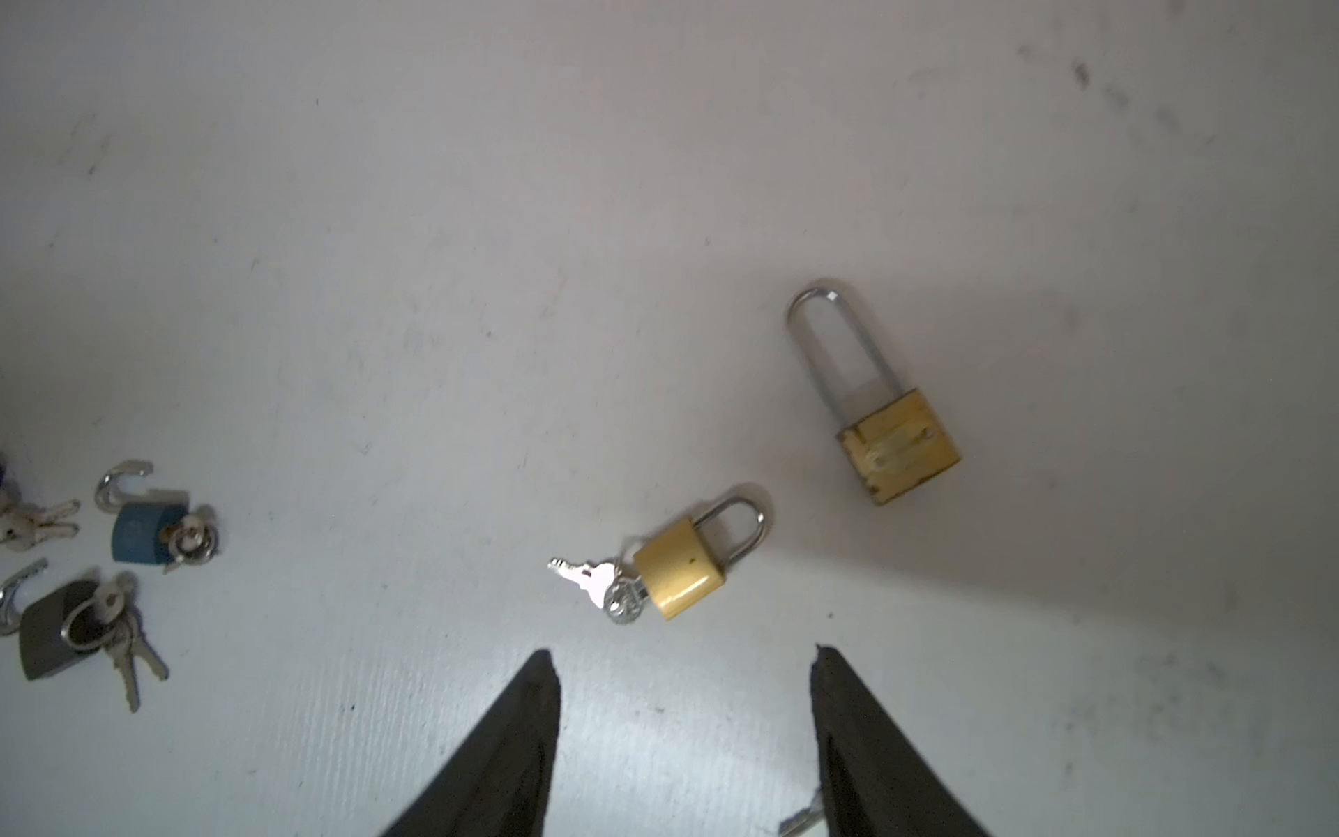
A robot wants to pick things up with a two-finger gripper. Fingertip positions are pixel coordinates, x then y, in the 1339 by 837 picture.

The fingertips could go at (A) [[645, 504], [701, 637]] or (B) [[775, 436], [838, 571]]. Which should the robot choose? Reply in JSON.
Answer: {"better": "A", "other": "misses"}

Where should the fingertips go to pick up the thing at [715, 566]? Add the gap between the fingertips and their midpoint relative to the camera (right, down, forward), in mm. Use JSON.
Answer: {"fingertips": [[673, 488], [741, 612]], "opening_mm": 47, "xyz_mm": [7, 47, 167]}

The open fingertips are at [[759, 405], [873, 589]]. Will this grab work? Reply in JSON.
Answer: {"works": false, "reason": "misses"}

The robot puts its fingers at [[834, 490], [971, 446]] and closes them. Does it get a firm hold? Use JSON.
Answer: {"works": true}

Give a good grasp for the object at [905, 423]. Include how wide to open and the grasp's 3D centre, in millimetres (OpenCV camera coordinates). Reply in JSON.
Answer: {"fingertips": [[824, 488], [962, 406]], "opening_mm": 52, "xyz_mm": [70, 13, 160]}

